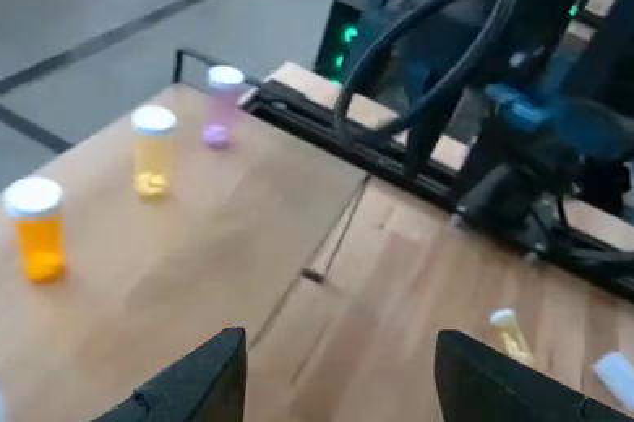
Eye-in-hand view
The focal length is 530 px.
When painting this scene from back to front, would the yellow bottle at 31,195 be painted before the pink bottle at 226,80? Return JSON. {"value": "no"}
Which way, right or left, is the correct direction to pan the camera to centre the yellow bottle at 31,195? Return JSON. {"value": "left"}
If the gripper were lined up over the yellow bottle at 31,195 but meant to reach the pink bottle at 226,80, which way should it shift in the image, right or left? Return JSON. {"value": "right"}
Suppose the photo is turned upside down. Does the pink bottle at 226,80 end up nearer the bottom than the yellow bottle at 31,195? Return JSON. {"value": "yes"}
